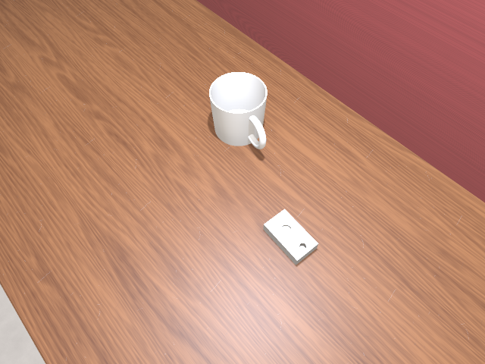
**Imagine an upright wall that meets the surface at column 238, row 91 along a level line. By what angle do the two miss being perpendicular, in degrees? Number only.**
87

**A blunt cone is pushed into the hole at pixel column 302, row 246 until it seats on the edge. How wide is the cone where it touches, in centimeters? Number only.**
0.9

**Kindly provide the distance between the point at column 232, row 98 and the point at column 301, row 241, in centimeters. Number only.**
25.5

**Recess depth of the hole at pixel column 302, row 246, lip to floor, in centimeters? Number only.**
0.8

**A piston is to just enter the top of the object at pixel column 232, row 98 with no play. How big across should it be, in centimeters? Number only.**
7.8

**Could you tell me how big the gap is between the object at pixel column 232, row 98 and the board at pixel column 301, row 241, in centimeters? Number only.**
9.5

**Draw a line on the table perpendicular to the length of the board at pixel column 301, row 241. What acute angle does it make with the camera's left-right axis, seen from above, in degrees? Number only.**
39

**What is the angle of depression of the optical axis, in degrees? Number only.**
57

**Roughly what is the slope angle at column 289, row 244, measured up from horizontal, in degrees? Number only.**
1

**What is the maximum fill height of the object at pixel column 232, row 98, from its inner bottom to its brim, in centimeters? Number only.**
7.2

